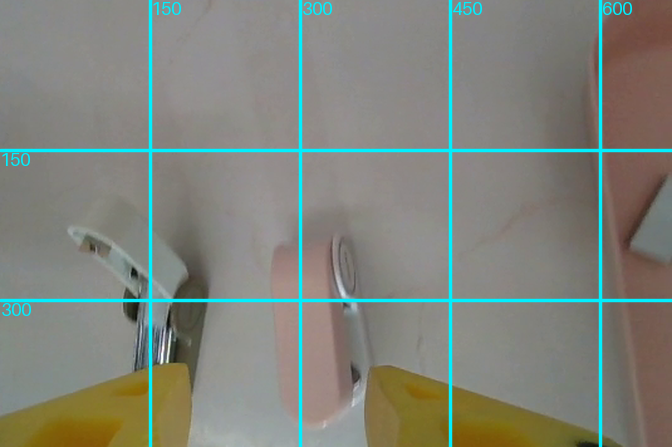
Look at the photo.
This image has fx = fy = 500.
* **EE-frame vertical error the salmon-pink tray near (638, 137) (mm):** up by 22
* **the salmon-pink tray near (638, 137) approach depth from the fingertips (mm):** 88
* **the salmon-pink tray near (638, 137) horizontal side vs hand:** right
